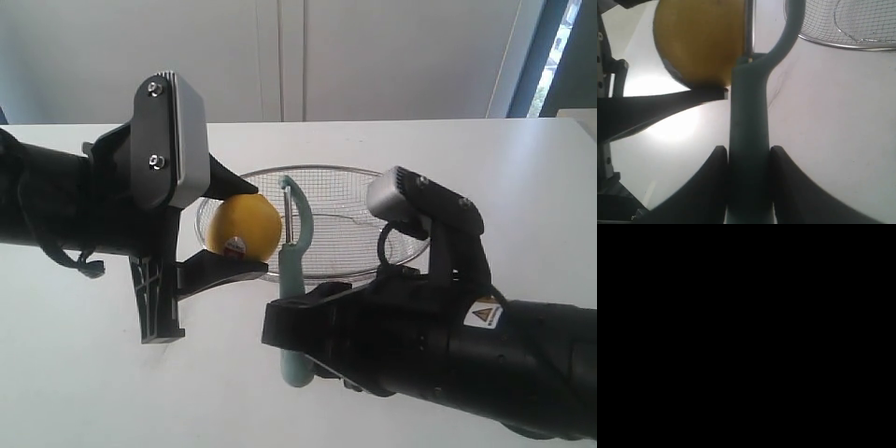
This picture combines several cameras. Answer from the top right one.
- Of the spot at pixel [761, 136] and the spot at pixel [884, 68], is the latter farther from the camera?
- Yes.
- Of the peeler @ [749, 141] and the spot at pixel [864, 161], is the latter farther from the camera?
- Yes.
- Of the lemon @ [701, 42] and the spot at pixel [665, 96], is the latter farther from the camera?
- Yes.
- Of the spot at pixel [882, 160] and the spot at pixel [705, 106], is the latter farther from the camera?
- Yes.
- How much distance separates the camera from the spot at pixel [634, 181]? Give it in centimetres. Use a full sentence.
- The picture puts the spot at pixel [634, 181] at a depth of 53.6 cm.
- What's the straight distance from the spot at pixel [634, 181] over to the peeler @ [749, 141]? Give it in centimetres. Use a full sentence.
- distance from the spot at pixel [634, 181] to the peeler @ [749, 141] is roughly 52.2 cm
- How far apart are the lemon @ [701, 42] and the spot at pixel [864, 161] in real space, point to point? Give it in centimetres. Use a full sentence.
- The lemon @ [701, 42] and the spot at pixel [864, 161] sit about 22.2 cm from each other.
